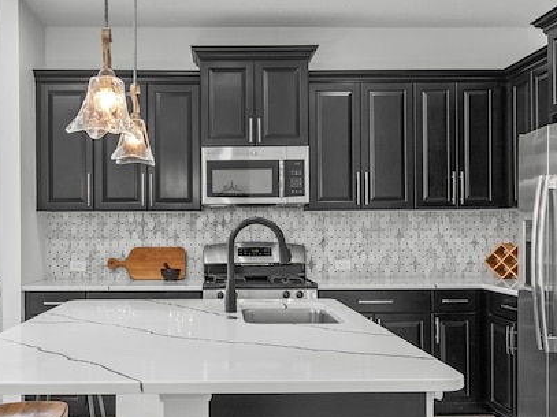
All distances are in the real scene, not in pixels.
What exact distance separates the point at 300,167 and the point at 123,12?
1.66 m

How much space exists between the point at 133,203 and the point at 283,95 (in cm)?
131

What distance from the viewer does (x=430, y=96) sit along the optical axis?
4.96m

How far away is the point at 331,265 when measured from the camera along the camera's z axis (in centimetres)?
523

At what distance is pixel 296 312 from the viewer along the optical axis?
121 inches

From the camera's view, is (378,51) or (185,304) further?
(378,51)

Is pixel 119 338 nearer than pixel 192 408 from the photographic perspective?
No

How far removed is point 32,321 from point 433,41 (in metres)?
3.91

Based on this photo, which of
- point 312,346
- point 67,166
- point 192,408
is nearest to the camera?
point 192,408

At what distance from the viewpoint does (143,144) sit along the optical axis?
2.69 meters

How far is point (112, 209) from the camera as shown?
4767 mm

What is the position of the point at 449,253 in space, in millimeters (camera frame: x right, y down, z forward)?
(1303, 348, 5320)

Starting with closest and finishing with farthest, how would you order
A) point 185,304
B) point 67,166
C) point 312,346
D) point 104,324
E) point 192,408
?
point 192,408 → point 312,346 → point 104,324 → point 185,304 → point 67,166

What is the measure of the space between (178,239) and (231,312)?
93.6 inches

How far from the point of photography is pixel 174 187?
4.81m

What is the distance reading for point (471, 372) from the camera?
4.68m

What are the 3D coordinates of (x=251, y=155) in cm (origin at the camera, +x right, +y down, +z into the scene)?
(-19, -37, 476)

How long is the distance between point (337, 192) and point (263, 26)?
1385 mm

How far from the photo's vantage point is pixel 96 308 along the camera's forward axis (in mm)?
2985

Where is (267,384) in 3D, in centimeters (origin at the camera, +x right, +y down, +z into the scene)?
(-3, 43, 163)

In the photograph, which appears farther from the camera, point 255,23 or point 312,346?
point 255,23

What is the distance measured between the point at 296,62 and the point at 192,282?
1.74 meters

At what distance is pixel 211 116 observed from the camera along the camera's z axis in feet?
15.6
